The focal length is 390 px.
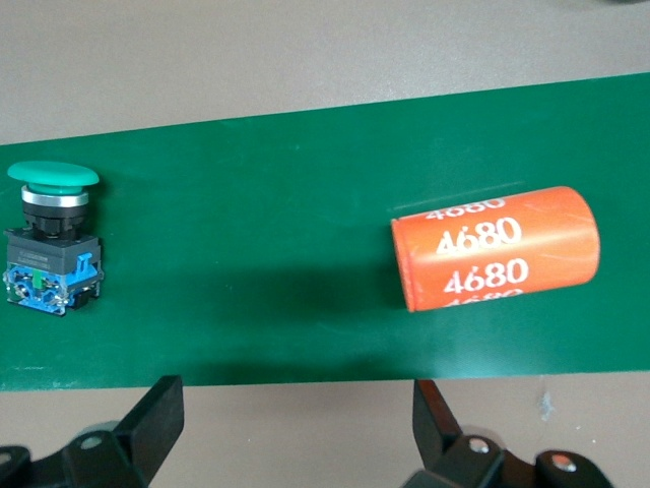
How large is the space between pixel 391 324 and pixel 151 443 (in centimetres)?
12.8

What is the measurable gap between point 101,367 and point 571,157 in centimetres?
28.4

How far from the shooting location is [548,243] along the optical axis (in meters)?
0.171

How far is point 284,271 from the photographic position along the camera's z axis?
21.5 centimetres

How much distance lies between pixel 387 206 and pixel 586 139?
0.102 m

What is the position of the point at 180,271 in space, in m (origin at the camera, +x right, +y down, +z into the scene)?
(-0.083, 0.015, 0.222)

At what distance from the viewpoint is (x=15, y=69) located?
0.295m

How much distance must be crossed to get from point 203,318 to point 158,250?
4.6cm

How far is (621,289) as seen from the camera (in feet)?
0.645

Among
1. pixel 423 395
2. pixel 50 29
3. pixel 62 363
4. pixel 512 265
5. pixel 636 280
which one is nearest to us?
pixel 423 395

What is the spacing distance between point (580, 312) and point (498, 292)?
56 mm

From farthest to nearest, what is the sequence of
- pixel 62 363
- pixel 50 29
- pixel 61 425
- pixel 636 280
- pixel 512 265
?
pixel 61 425 > pixel 50 29 > pixel 62 363 > pixel 636 280 > pixel 512 265

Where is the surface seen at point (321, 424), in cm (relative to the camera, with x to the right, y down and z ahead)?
(-0.5, 13.8, 30.1)

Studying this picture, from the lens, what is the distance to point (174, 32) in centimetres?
27.8

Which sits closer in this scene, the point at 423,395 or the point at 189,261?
the point at 423,395

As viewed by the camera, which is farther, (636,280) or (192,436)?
(192,436)

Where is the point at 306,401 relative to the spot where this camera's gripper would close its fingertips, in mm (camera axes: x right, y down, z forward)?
(-6, 59, 137)

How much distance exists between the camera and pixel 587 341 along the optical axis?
201 mm

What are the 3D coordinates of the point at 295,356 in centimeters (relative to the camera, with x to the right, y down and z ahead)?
(-1.8, 6.2, 21.9)

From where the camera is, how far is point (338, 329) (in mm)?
215

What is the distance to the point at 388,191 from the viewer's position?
20.4 cm

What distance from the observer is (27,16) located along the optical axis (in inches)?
11.38

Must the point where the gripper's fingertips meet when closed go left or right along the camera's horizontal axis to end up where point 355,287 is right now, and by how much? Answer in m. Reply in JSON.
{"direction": "right", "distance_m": 0.026}

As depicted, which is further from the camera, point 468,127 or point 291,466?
point 291,466

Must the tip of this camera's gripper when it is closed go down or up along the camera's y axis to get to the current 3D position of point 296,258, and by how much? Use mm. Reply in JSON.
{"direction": "up", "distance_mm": 53}

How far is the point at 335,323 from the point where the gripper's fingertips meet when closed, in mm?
56

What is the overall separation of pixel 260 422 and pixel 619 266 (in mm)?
262
